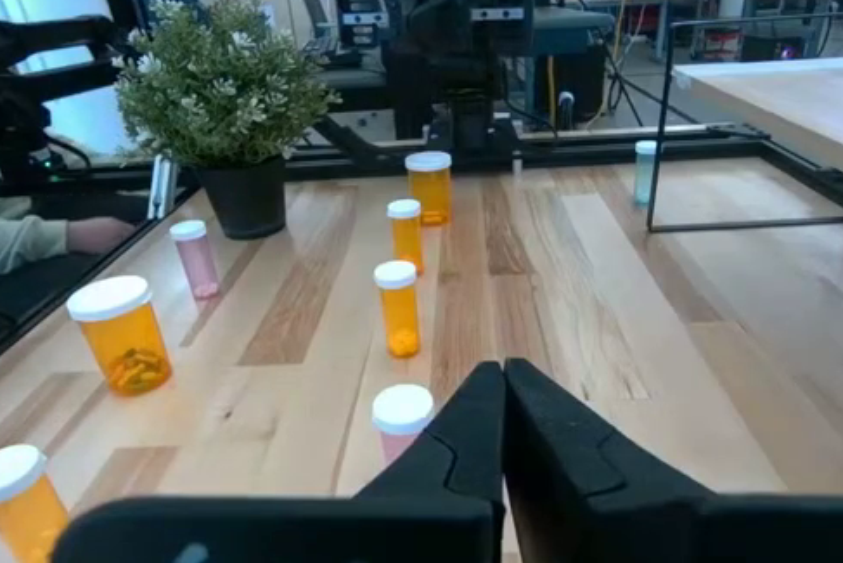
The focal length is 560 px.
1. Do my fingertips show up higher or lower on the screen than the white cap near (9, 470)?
higher
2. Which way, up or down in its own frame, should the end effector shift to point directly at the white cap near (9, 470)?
down
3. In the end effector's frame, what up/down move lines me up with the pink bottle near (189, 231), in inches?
down by 2.2 in
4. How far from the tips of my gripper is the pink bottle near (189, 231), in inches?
15.7 in
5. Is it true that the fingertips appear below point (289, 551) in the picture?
no
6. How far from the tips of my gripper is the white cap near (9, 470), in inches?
8.8 in
